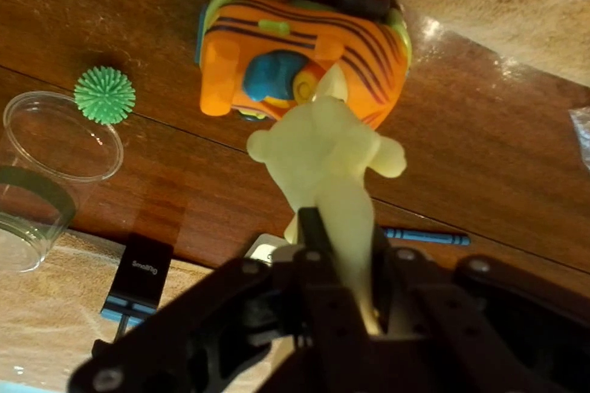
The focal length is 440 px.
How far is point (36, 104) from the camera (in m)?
0.340
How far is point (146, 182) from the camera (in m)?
0.391
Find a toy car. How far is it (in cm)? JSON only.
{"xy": [275, 37], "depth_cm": 22.6}
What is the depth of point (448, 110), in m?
0.302
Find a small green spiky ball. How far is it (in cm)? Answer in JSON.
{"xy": [104, 92], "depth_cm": 29.1}
